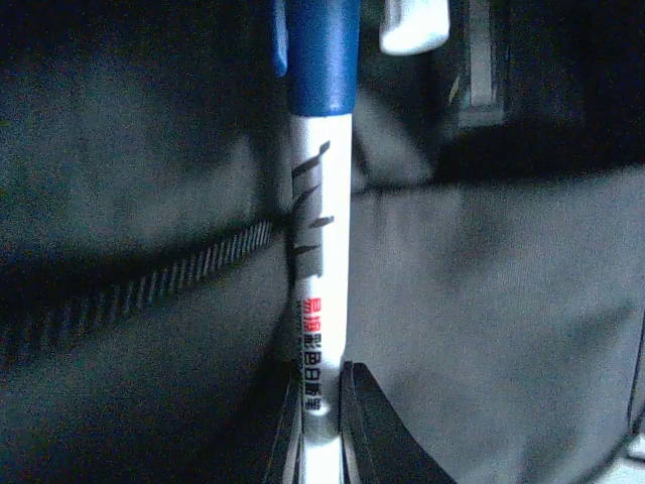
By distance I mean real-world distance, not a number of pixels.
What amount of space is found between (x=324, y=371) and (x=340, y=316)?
1.2cm

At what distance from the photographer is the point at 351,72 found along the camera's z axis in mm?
65

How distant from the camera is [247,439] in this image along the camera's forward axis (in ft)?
0.199

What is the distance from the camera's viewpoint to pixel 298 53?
0.202ft

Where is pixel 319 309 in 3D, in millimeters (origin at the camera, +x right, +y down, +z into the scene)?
(0, 12, 75)

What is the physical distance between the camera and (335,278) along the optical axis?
0.074 metres

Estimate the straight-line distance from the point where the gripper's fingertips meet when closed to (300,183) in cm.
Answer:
5.2

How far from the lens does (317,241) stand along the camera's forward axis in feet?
0.232

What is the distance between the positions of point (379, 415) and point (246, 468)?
0.024 m

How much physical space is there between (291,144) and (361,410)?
0.048 m

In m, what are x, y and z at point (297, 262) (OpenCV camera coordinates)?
(-0.004, 0.003, 0.074)

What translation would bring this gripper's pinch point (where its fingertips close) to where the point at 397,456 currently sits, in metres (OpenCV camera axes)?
(0.011, -0.004, -0.039)

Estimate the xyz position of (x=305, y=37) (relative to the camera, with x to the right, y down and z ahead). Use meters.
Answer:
(-0.002, -0.032, 0.061)

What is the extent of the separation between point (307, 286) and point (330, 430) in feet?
0.112

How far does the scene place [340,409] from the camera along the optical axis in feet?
0.282

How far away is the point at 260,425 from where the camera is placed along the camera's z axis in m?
0.064

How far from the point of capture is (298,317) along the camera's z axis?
0.078 meters

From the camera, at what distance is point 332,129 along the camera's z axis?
0.066m
